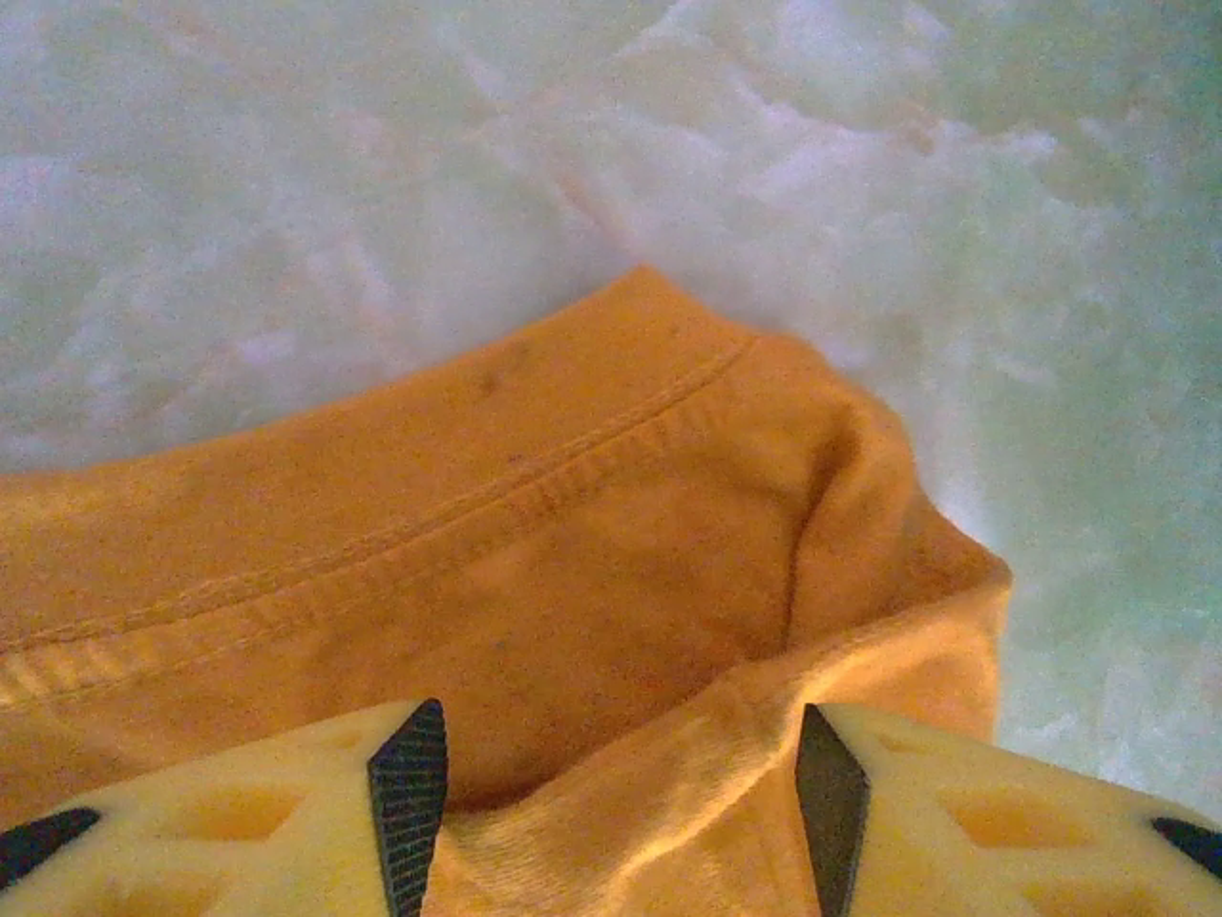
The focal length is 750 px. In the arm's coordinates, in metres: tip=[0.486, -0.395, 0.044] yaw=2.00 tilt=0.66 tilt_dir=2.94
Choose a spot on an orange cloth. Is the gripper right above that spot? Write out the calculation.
Orange cloth: at (573, 554)
Where the gripper would land: (566, 656)
Gap right in the image ~ 0.000 m
Gap up in the image ~ 0.015 m
Image right, in the arm's axes = (cos(yaw), sin(yaw)) = (cos(2.00), sin(2.00)) = (-0.416, 0.909)
Image up, in the arm's axes = (-sin(yaw), cos(yaw)) = (-0.909, -0.416)
Move = gap right * image right + gap up * image up = 0.000 * (-0.416, 0.909) + 0.015 * (-0.909, -0.416) = (-0.014, -0.006) m
Target = tip + move = (0.486, -0.395) + (-0.014, -0.006) = (0.472, -0.401) m
Length of the move = sqrt((-0.014)**2 + (-0.006)**2) = 0.015 m
Lined up (within 0.02 m)? 0.015 < 0.02, so yes
